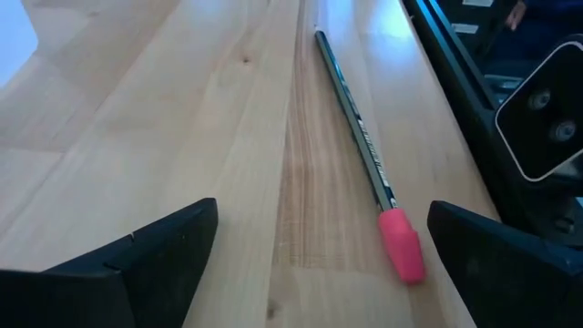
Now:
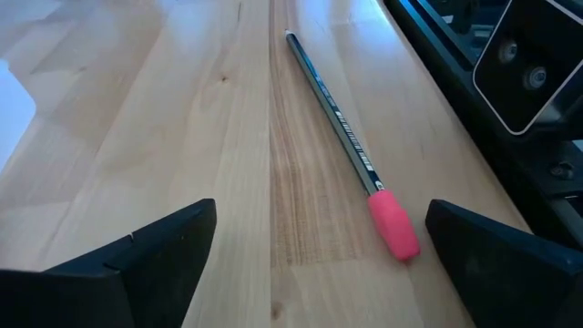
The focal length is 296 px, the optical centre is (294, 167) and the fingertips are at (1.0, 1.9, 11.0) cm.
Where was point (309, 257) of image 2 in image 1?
[312, 260]
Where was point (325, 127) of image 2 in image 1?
[344, 132]
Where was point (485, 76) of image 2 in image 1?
[509, 119]
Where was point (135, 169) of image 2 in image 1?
[138, 135]
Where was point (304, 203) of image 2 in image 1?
[314, 204]
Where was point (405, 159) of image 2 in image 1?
[418, 181]
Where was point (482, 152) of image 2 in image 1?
[488, 190]
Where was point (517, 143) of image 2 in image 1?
[528, 189]
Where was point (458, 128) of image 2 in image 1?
[470, 162]
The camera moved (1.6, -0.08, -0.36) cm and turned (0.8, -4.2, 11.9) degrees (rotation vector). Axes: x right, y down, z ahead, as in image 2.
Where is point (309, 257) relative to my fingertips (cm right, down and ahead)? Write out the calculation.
In image 1: (312, 260)
Lens distortion: small
Corrected for the turn = (312, 260) rotated by (-0.8, 4.2, -11.9) degrees = (353, 257)
Shift in x = 353 - 309 = 44 px
Pixels from centre = 353 - 294 = 59 px
Depth = (focal length × move right - pixels from centre × move ahead) / shift = (296 × 1.6 - 59 × (-0.36)) / 44 = (473.6 - (-21.24)) / 44 = 494.84 / 44 = 11.2 cm
Right of the camera = (x - centre x) × depth / focal length = (309 - 294) × 11.2 / 296 = 0.6 cm
Down from the camera = (y - centre y) × depth / focal length = (257 - 167) × 11.2 / 296 = 3.4 cm
From the fingertips = (right, down, depth) - fingertips = (0.6, 3.4, 11.2) - (1.0, 1.9, 11.0) = (-0.4, 1.5, 0.2) cm
Between the fingers? maybe
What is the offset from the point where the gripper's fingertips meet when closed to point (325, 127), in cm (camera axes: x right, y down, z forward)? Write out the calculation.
In image 1: (344, 132)
Lens distortion: small
Corrected for the turn = (344, 132) rotated by (-0.8, 4.2, -11.9) degrees = (358, 124)
Shift in x = 358 - 325 = 33 px
Pixels from centre = 358 - 294 = 64 px
Depth = (focal length × move right - pixels from centre × move ahead) / shift = (296 × 1.6 - 64 × (-0.36)) / 33 = (473.6 - (-23.04)) / 33 = 496.64 / 33 = 15.0 cm
Right of the camera = (x - centre x) × depth / focal length = (325 - 294) × 15.0 / 296 = 1.6 cm
Down from the camera = (y - centre y) × depth / focal length = (127 - 167) × 15.0 / 296 = -2.0 cm
From the fingertips = (right, down, depth) - fingertips = (1.6, -2.0, 15.0) - (1.0, 1.9, 11.0) = (0.6, -3.9, 4.0) cm
Between the fingers? no
